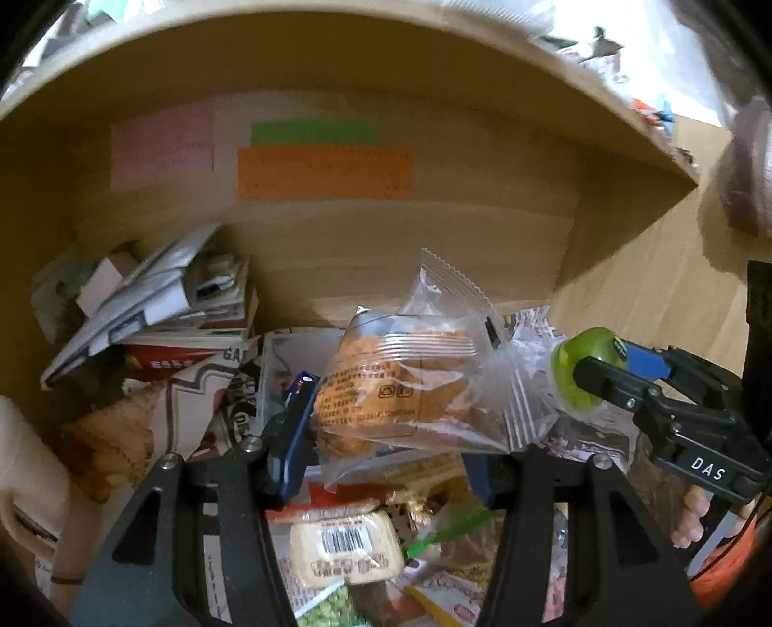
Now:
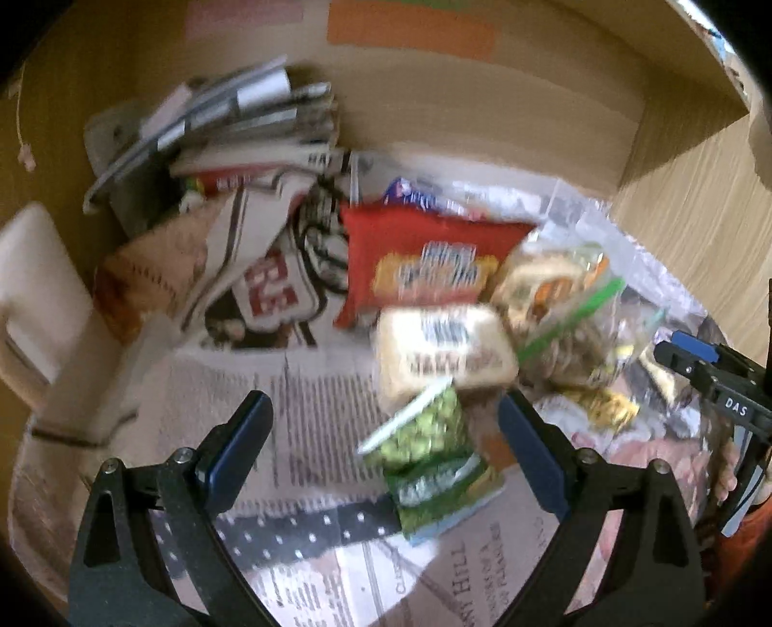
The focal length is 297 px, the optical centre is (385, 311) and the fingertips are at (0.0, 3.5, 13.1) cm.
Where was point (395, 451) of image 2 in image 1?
[307, 624]
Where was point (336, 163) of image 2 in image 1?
[251, 352]
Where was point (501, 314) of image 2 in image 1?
[395, 516]
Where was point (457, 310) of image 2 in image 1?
[353, 521]
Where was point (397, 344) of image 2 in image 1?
[304, 554]
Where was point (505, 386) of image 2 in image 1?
[393, 577]
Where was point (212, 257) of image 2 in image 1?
[158, 442]
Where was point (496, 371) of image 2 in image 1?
[384, 569]
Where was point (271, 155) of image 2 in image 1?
[193, 342]
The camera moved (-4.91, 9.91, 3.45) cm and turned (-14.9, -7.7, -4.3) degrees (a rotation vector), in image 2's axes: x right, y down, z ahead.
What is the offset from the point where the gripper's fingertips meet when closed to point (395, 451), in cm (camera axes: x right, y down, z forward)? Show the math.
Same point in image 1: (307, 624)
Lens distortion: too large to triangulate
Estimated depth: about 11.5 cm
Right of the camera: about 0.4 cm
Down from the camera: about 5.9 cm
From the fingertips = (right, down, depth) - fingertips = (0.4, 5.9, 11.5) - (0.0, 3.5, 13.1) = (0.4, 2.4, -1.6) cm
Is that point where the fingertips would close? no
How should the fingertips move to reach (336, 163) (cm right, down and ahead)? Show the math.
Same point in image 1: (251, 352)
Lens distortion: too large to triangulate
Estimated depth: about 25.4 cm
Right of the camera: about -4.7 cm
Down from the camera: about -14.0 cm
From the fingertips = (right, down, depth) - fingertips = (-4.7, -14.0, 25.4) - (0.0, 3.5, 13.1) = (-4.7, -17.5, 12.3) cm
Is that point where the fingertips would close? no
